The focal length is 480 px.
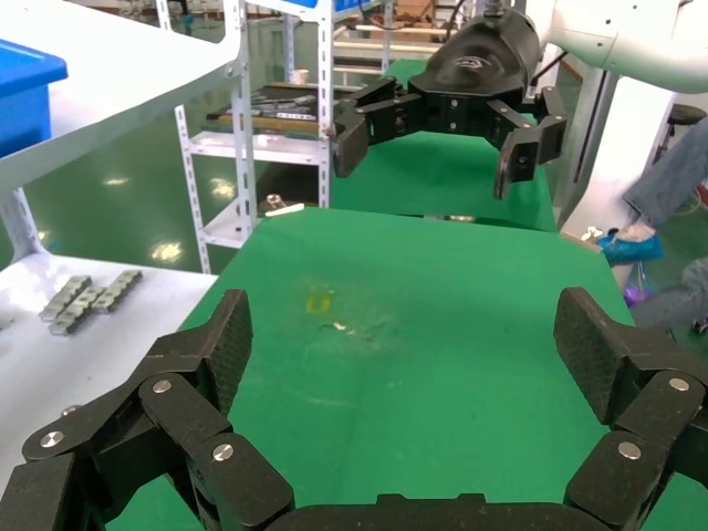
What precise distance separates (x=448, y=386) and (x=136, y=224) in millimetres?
2118

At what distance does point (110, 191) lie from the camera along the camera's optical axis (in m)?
2.543

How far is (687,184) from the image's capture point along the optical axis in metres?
1.522

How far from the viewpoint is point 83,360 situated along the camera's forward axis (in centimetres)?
65.4

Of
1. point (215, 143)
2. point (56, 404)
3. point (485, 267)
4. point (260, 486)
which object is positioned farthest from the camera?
point (215, 143)

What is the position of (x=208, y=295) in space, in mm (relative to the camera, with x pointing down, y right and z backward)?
(40, -192, -641)

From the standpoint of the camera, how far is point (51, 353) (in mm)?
660

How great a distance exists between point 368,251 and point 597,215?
135.5 cm

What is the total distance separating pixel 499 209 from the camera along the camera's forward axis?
4.601 ft

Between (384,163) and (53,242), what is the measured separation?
5.387 feet

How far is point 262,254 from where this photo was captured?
72.9cm

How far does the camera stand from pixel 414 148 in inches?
51.90

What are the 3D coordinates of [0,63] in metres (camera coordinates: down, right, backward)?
(-0.149, -0.260, -0.361)

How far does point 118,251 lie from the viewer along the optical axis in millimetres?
2106

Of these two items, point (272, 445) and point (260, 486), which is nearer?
point (260, 486)

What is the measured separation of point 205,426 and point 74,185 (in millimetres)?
2922

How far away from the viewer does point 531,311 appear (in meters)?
0.655

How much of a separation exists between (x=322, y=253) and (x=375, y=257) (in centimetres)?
8.2

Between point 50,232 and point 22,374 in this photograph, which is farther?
point 50,232

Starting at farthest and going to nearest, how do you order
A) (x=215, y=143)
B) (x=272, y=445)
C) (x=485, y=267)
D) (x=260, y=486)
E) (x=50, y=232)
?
1. (x=50, y=232)
2. (x=215, y=143)
3. (x=485, y=267)
4. (x=272, y=445)
5. (x=260, y=486)

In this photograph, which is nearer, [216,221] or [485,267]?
[485,267]

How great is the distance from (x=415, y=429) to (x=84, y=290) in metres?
0.575

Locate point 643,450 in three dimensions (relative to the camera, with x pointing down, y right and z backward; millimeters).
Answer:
(33, 51, -82)
